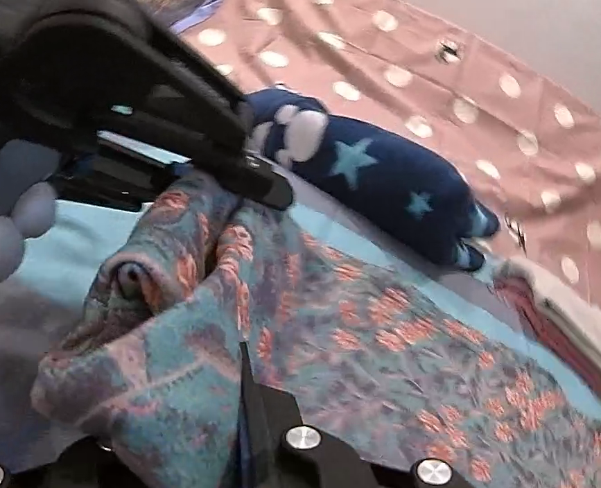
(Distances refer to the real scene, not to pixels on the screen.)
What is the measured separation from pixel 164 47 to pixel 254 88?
0.83m

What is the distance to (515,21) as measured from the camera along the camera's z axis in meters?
1.08

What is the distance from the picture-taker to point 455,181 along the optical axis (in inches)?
15.69

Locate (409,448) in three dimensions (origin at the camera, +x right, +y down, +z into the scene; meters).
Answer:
(0.064, 0.110, 0.211)

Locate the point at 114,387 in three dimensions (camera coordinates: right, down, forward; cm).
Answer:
(-3.5, 2.8, 7.3)

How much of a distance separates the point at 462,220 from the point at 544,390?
0.19m

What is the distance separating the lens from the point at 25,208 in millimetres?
112

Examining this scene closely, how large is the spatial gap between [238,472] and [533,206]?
3.509 ft

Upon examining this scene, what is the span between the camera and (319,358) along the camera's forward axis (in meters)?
0.24

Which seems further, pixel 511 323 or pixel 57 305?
pixel 511 323

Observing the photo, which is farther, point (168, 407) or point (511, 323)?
point (511, 323)

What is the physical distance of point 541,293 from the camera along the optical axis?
0.42 meters

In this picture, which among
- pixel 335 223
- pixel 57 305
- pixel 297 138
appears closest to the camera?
pixel 57 305

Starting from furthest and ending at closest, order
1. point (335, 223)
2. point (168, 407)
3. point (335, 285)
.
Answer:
point (335, 223)
point (335, 285)
point (168, 407)

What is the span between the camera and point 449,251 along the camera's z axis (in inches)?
16.81

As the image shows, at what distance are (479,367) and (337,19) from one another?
1.07m

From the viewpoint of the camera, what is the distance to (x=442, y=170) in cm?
40.6

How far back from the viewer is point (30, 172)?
0.11 m

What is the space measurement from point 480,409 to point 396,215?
0.696ft

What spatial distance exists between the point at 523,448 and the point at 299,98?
18.38 inches

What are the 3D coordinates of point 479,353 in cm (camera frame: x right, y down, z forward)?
(14.9, 8.6, 31.9)

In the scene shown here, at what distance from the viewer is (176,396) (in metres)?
0.08
